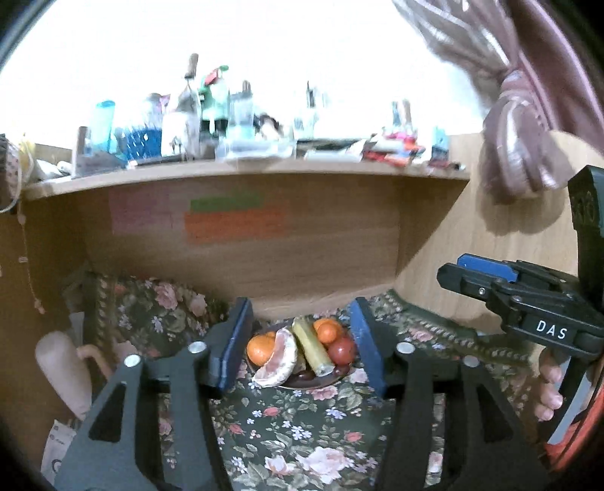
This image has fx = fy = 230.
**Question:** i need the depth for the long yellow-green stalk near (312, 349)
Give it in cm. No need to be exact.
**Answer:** 35 cm

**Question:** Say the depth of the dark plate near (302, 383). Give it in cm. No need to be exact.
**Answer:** 32 cm

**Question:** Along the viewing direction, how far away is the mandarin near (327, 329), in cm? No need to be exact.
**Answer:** 37 cm

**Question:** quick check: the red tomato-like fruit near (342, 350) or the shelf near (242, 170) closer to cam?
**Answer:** the shelf

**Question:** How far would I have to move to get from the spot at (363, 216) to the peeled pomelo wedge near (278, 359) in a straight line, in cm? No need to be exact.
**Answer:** 37 cm

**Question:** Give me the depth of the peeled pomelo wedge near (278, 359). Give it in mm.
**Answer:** 329 mm

